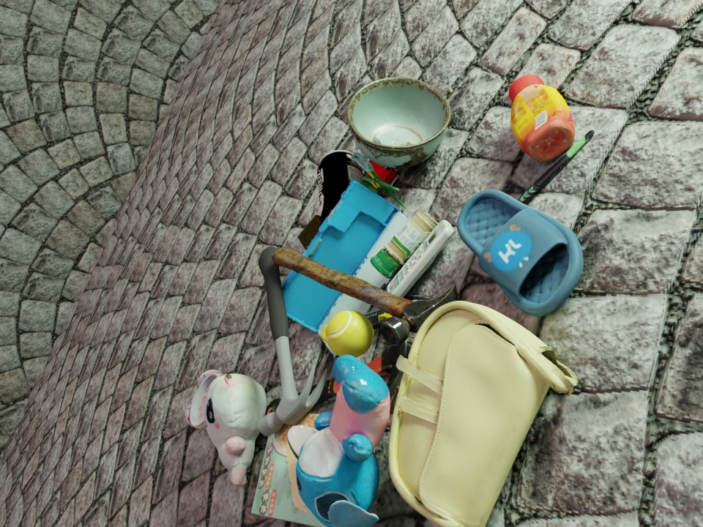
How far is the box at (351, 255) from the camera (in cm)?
104.3
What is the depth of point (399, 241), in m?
0.95
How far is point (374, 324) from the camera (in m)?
0.96
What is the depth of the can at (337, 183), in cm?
114.7
